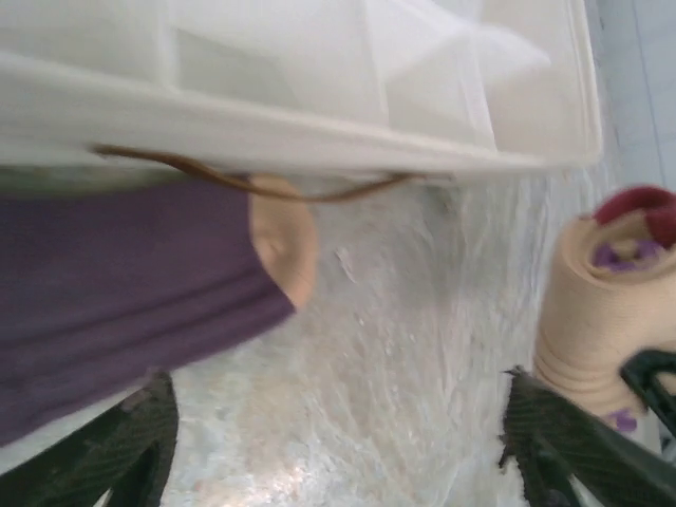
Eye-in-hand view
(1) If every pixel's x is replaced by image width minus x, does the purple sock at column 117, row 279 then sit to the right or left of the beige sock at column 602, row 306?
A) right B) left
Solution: A)
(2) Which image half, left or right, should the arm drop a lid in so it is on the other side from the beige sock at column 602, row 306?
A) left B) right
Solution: A)
